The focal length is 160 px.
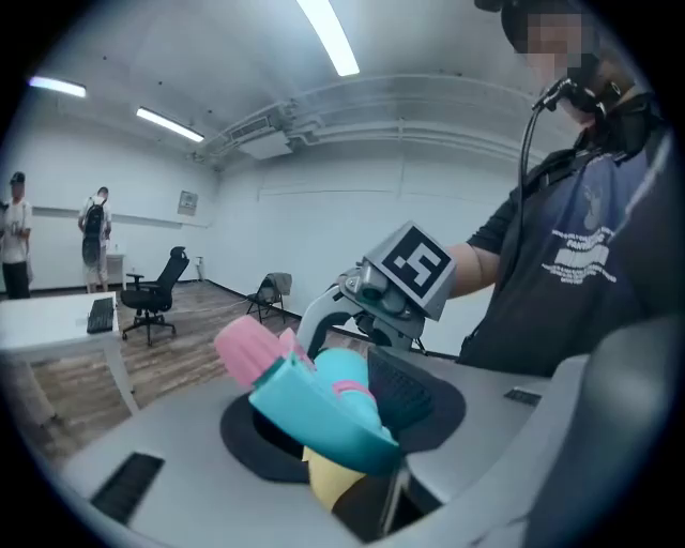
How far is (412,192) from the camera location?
2.346m

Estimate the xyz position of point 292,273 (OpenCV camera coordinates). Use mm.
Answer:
(-1048, 47, 3103)

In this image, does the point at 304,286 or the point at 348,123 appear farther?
the point at 304,286

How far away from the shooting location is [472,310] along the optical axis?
2.170 m

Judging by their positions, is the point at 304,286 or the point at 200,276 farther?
the point at 200,276

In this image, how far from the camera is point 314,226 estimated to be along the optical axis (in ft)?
9.537

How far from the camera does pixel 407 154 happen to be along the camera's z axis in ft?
7.571

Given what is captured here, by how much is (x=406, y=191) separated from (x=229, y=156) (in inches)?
183.62

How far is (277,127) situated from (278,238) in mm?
2095

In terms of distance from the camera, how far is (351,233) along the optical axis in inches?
106.25

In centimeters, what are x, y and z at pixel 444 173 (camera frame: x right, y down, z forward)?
(160.3, -157.9, 215.4)

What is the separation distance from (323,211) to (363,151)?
133.0 centimetres

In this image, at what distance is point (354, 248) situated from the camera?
2.695 metres

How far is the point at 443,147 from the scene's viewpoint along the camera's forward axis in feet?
6.883

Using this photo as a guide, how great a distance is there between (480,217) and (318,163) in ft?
9.950

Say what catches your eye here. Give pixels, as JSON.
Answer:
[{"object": "pink nozzle", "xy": [248, 354]}]

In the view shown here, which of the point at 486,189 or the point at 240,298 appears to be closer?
the point at 486,189

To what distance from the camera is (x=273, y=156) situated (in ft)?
10.337
